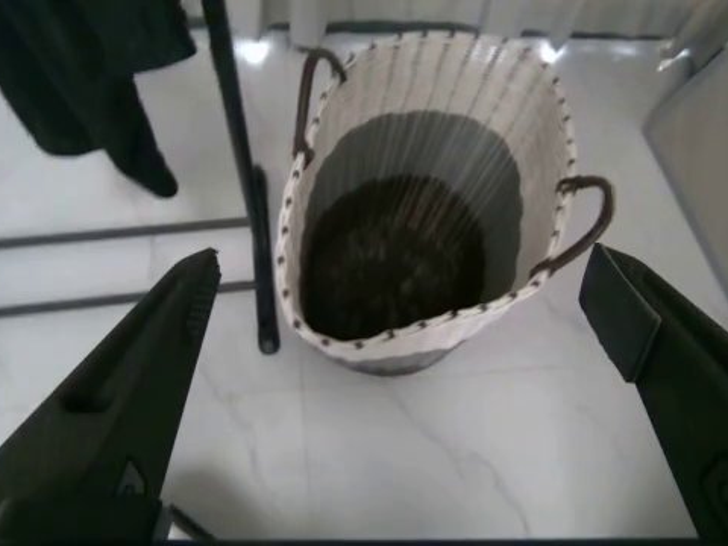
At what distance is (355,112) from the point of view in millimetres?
704

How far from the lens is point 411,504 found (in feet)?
2.683

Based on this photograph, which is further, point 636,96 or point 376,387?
point 636,96

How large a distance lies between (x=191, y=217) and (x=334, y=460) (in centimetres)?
55.1

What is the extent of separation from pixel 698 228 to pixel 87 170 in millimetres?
1357

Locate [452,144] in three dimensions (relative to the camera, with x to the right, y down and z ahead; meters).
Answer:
(0.152, -0.220, 0.842)

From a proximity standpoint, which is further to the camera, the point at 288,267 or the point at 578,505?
the point at 578,505

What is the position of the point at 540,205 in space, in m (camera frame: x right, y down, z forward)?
(0.233, -0.089, 0.646)

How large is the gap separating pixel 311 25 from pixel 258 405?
867 millimetres

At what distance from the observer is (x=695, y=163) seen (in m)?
1.124

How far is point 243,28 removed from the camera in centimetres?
117.2

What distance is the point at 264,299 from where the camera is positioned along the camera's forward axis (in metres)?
0.934

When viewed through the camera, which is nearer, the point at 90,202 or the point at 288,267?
the point at 288,267

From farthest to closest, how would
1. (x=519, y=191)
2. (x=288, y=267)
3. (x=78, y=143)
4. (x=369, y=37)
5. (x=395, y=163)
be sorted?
1. (x=369, y=37)
2. (x=395, y=163)
3. (x=519, y=191)
4. (x=78, y=143)
5. (x=288, y=267)

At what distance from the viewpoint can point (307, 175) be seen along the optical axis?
0.588 metres

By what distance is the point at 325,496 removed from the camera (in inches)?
32.00

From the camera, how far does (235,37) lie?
119.2cm

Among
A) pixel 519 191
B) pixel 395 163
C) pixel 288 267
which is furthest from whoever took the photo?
pixel 395 163

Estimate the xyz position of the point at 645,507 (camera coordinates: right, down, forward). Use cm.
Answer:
(49.4, 41.2, 85.2)

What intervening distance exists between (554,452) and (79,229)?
0.992 m

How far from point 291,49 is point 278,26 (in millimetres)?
61

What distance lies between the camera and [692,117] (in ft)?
3.691

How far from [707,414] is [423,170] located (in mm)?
801
